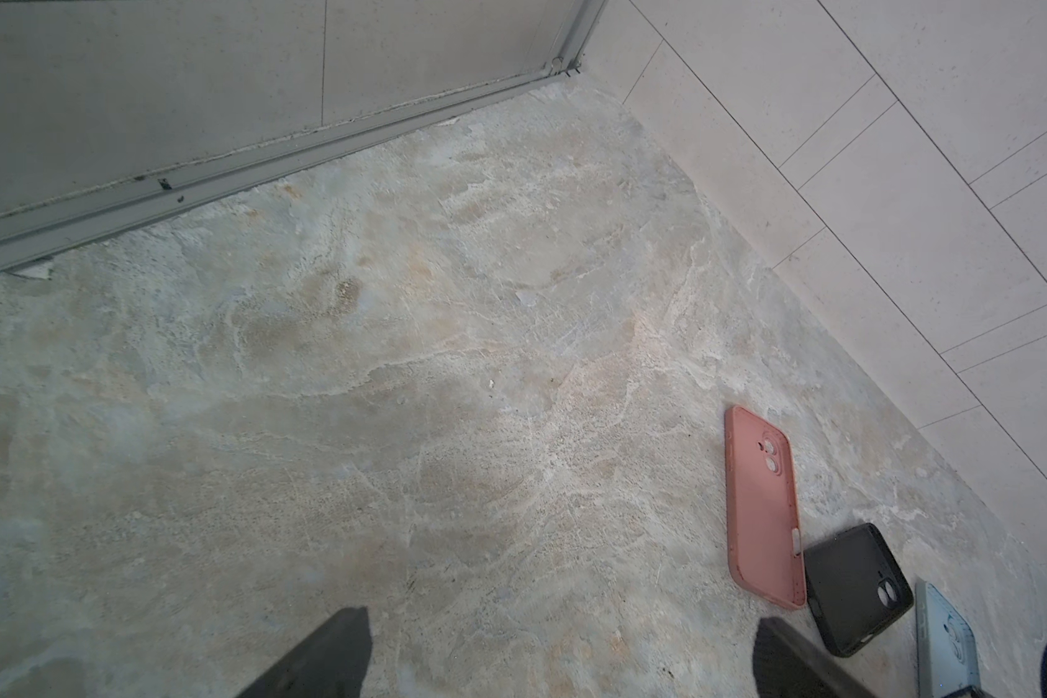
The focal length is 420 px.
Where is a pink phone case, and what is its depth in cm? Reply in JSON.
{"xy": [759, 466], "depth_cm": 37.4}
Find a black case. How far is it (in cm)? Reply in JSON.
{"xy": [854, 574], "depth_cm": 37.8}
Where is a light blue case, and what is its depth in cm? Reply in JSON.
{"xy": [949, 667], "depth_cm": 39.3}
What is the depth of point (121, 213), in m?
0.203
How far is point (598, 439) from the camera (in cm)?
29.4
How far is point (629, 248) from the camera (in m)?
0.416
